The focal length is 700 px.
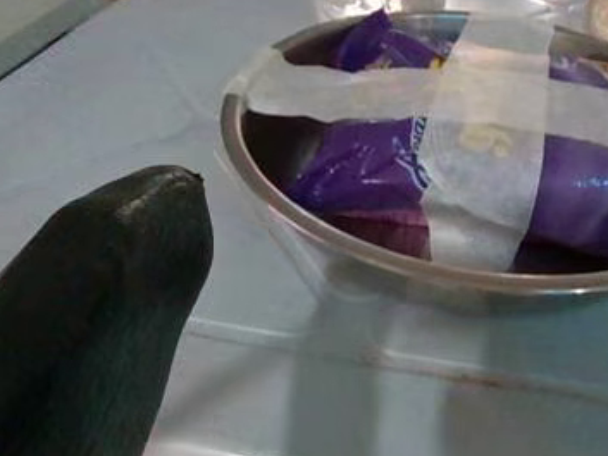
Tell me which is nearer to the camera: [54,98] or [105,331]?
[105,331]

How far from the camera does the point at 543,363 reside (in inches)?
6.84

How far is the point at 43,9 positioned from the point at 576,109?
3.071ft

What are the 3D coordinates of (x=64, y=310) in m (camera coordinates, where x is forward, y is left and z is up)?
(0.068, 0.022, -0.007)

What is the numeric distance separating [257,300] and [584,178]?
95mm

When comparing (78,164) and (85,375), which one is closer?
(85,375)

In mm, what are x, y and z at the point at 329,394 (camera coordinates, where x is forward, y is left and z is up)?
(173, -7, -40)

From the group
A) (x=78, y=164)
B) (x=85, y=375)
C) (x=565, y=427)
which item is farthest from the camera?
(x=78, y=164)

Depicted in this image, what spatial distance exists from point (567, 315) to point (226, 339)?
0.296 feet

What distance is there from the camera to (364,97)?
0.217 metres

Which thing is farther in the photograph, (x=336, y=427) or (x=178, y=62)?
(x=178, y=62)

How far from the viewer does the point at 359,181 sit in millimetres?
196

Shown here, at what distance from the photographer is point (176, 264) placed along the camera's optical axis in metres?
0.090

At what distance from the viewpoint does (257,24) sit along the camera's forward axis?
14.28 inches

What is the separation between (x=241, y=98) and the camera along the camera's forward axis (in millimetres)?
216

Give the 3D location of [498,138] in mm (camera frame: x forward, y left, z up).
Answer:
(190, -55, 25)

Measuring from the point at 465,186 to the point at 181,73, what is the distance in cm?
17.0

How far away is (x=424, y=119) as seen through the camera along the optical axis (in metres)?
0.200

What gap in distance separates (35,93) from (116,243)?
10.01 inches

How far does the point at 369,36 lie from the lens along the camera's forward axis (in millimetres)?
253

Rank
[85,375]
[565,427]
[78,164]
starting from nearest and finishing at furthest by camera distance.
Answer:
[85,375]
[565,427]
[78,164]

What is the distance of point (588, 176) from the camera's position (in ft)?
0.595

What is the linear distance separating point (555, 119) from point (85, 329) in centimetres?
16.5
